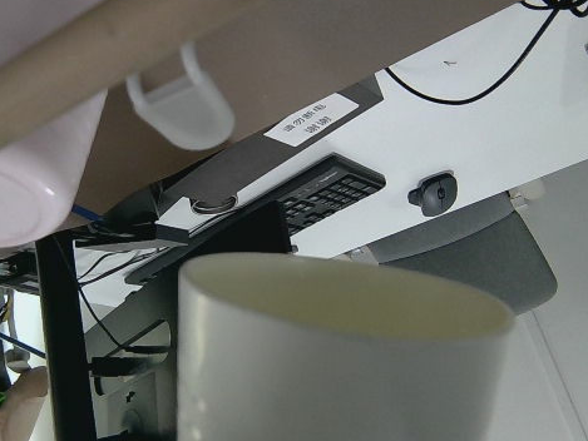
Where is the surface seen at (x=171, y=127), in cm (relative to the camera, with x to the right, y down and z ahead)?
(-3.2, -2.4, 14.8)

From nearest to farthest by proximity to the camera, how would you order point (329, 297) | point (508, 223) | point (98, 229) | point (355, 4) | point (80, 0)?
point (329, 297) → point (80, 0) → point (355, 4) → point (98, 229) → point (508, 223)

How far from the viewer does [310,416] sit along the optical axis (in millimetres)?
97

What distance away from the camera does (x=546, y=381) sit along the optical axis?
2.093 m

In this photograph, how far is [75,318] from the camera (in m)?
0.620

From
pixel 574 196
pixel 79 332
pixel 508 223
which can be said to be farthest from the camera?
pixel 574 196

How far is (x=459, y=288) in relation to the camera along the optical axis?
167 millimetres

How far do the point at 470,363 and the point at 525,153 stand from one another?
2.902ft

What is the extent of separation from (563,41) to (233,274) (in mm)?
626

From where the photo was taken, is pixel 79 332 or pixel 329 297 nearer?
pixel 329 297

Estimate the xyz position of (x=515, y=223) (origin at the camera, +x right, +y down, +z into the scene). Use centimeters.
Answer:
(60.2, 0.8, 161.8)

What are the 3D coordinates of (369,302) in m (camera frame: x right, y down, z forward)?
(0.019, 0.021, 0.148)

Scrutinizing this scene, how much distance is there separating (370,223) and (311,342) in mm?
951

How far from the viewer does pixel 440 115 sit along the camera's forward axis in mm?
736

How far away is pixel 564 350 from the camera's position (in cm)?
209.2

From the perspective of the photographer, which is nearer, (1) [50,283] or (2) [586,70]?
(1) [50,283]

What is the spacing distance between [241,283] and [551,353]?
7.221 ft

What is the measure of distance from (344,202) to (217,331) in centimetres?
76.8

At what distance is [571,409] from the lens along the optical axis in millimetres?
2042

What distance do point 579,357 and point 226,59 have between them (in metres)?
2.061

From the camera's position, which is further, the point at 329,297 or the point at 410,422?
the point at 329,297

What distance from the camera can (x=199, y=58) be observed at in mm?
363

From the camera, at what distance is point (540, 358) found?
2.114m
